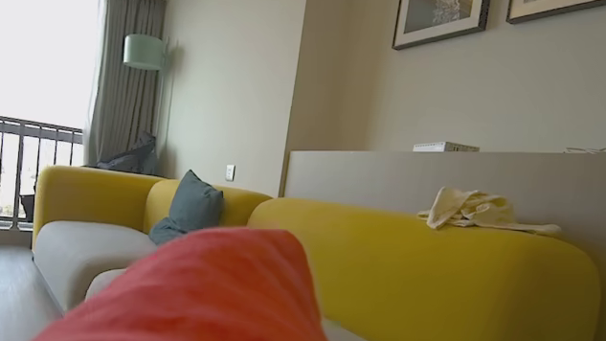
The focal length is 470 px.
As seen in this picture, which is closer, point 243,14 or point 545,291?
point 545,291

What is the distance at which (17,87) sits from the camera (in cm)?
300.8

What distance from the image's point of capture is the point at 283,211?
1.59m

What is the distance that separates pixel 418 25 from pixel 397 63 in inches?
6.12

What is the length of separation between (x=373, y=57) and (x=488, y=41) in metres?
0.50

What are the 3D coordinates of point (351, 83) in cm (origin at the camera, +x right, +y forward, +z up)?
(20.4, 217.8, 37.5)

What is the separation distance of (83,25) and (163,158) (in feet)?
3.80

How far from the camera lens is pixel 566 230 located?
112.3cm

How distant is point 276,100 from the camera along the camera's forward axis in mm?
2165

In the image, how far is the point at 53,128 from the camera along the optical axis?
3.15 meters

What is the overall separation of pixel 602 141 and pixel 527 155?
30.8 cm

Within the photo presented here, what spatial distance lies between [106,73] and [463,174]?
2.67 metres

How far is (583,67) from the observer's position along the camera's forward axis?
1.47 meters

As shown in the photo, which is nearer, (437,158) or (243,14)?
(437,158)

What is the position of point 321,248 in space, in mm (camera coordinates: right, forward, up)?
(50, 1363, -222)

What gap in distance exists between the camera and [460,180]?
1.35m

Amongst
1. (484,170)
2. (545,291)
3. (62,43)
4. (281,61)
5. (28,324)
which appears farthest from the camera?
(62,43)

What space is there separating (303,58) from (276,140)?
364 millimetres

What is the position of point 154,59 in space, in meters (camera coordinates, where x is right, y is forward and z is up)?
(-0.995, 3.134, 0.748)

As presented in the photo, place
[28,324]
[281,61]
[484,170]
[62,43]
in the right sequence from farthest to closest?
[62,43] > [281,61] > [28,324] > [484,170]

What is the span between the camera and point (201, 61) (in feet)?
9.29

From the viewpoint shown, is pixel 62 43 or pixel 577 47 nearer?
pixel 577 47

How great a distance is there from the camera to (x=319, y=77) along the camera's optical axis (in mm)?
2154
